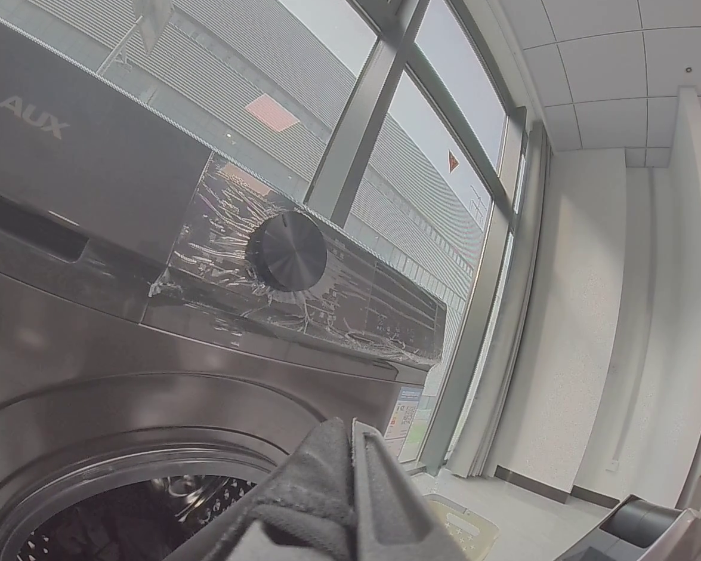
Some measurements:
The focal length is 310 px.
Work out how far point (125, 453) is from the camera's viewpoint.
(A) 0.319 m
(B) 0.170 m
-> B
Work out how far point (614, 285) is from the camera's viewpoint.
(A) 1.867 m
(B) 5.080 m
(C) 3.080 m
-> A
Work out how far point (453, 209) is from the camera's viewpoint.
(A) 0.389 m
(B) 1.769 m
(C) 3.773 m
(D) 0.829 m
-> B
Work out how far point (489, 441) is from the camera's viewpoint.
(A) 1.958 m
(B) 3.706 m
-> A
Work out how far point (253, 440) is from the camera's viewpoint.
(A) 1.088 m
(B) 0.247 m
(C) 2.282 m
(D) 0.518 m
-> B
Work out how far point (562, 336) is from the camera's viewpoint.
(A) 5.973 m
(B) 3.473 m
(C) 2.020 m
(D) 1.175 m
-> C
